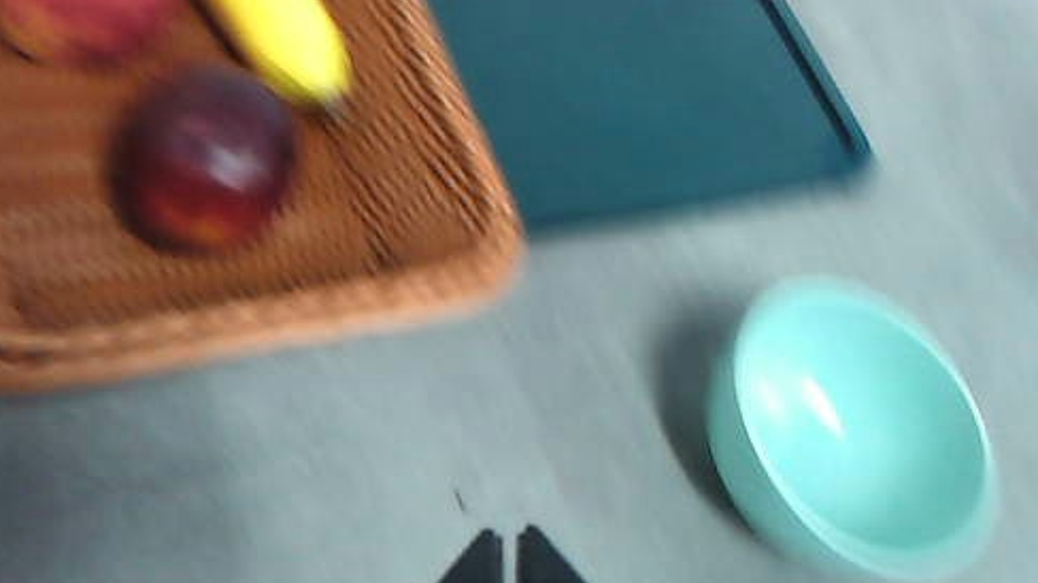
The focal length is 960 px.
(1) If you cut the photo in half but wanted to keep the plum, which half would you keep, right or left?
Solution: left
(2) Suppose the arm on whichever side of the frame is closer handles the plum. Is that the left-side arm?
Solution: yes
